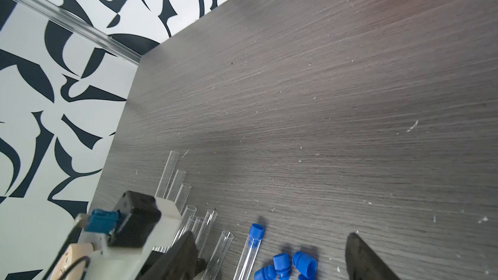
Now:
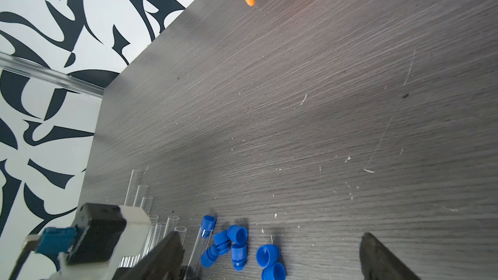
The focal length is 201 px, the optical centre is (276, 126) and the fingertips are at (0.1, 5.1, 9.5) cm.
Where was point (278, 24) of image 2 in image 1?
[378, 26]
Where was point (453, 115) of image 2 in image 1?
out of view
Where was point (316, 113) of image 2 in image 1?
[432, 148]
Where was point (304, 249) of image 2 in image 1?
out of view
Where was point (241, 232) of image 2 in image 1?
[312, 264]
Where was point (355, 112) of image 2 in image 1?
out of view
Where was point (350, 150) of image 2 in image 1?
[488, 209]
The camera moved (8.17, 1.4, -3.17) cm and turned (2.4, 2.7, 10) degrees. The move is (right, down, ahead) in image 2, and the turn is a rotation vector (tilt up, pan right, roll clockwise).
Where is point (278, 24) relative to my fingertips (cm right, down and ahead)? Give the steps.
In image 1: (378, 26)
Lens distortion: small
Without the rotation = (378, 26) rotated by (-2.4, -2.7, -10) degrees = (347, 24)
Parallax in x = 347 − 278 = 69 px
Pixels from centre = 347 − 276 = 71 px
Depth = (focal length × move right − pixels from centre × move ahead) ÷ parallax = (201 × 8.17 − 71 × (-3.17)) ÷ 69 = (1642.17 − (-225.07)) ÷ 69 = 1867.24 ÷ 69 = 27.1 cm
Right of the camera ≈ 0.2 cm
Down from the camera ≈ -12.9 cm
Offset = (right, down, depth) − fingertips = (0.2, -12.9, 27.1) − (0.1, 5.1, 9.5) = (0.1, -18.0, 17.6) cm
Between the fingers? no
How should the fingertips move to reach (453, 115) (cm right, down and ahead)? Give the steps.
In image 1: out of view, so can't triangulate
Depth ≈ 13.7 cm
Right of the camera = (x − centre x) × depth ÷ focal length = (453 − 276) × 13.7 ÷ 201 = 12.1 cm
Down from the camera = (y − centre y) × depth ÷ focal length = (115 − 126) × 13.7 ÷ 201 = -0.7 cm
Offset = (right, down, depth) − fingertips = (12.1, -0.7, 13.7) − (0.1, 5.1, 9.5) = (12.0, -5.8, 4.2) cm
Between the fingers? no
